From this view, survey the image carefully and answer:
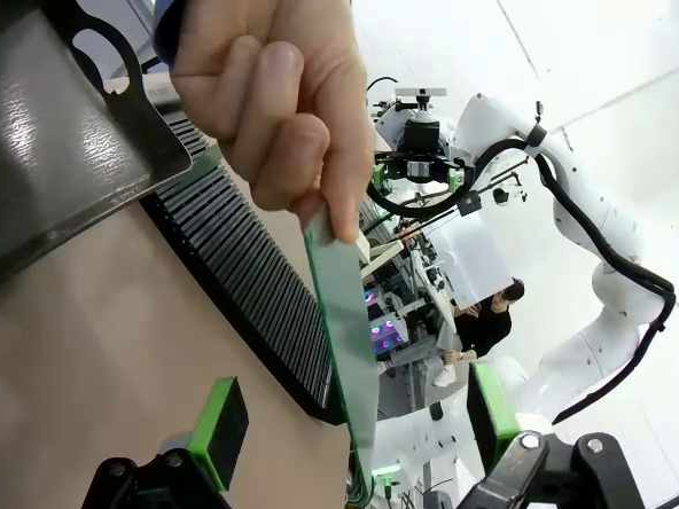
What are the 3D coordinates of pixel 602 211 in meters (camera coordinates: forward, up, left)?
(0.620, 0.077, -0.456)

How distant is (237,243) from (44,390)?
321mm

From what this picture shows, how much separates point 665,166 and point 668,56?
1.346m

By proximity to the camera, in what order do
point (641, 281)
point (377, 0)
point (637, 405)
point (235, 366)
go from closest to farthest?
point (235, 366) → point (641, 281) → point (637, 405) → point (377, 0)

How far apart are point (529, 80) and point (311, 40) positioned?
4163 mm

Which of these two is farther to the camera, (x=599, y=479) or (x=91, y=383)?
(x=91, y=383)

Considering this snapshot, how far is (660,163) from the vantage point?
381.5cm

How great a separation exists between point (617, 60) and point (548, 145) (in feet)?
13.597

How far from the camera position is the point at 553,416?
2.190ft

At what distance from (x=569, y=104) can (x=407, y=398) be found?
3375mm

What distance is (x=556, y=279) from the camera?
386.3cm

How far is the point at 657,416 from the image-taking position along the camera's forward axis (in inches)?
87.04

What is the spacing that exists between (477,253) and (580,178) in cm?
190.1

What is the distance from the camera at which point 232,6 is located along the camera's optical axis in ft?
0.506

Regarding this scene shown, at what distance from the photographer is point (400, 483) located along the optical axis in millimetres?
808

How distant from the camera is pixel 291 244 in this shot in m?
0.714

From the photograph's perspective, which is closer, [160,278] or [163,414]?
[163,414]

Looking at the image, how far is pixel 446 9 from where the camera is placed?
319.8 cm

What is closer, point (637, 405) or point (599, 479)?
point (599, 479)

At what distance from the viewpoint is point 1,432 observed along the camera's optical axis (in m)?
0.174

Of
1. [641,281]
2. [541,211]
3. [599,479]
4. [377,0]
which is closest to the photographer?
[599,479]

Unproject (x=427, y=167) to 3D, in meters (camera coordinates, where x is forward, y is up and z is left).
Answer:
(0.560, 0.120, -0.121)

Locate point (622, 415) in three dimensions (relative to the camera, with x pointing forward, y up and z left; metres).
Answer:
(2.405, -1.179, -2.092)
